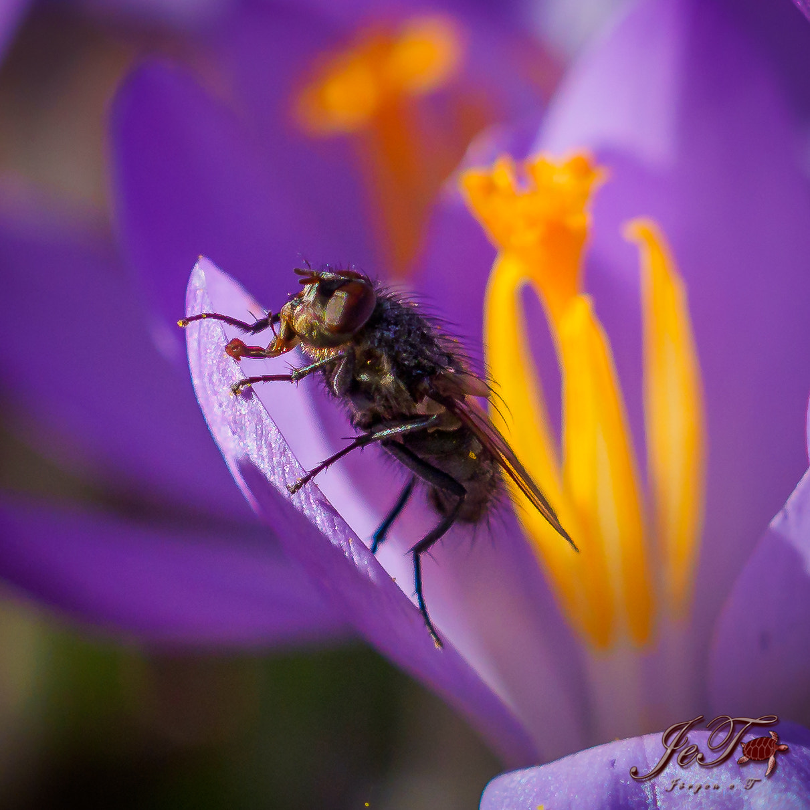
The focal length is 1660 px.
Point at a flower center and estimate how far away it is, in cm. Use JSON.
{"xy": [594, 406], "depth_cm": 4.3}
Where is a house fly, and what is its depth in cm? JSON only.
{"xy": [396, 398], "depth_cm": 3.9}
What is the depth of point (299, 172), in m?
0.05
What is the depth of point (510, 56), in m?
0.06
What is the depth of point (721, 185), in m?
0.05
